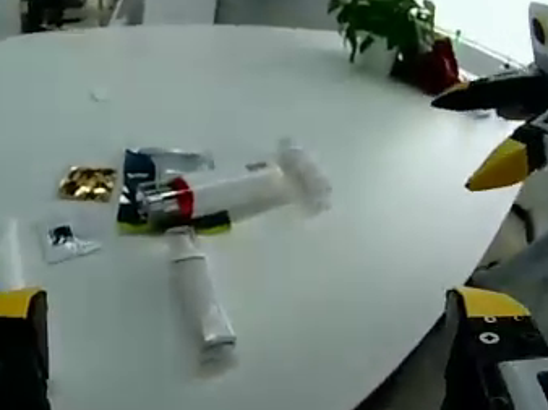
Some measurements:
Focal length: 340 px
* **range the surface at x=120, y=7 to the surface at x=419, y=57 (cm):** 152.7
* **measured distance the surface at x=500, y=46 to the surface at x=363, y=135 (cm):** 205.1
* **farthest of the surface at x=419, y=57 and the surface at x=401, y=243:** surface at x=419, y=57
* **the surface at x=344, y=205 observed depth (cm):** 43.3
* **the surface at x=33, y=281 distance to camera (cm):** 24.3
